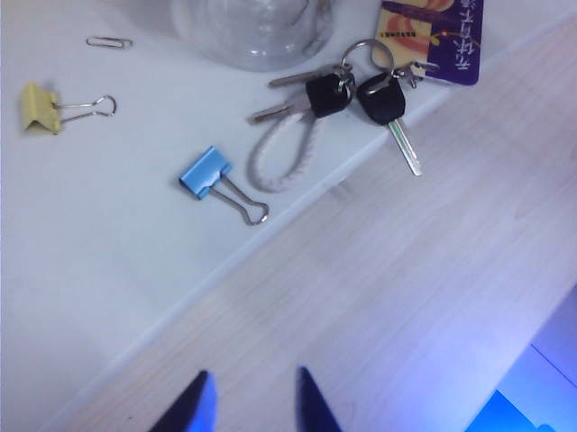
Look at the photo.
The separation between the fingertips and the purple card seen at 437,37 measures 25.0 centimeters.
Moving straight along its axis, the tool tip reaches the level of the blue binder clip seen at 209,175 after 13.3 centimeters.
Compared with the jaws, the blue binder clip seen at 209,175 is off to the left.
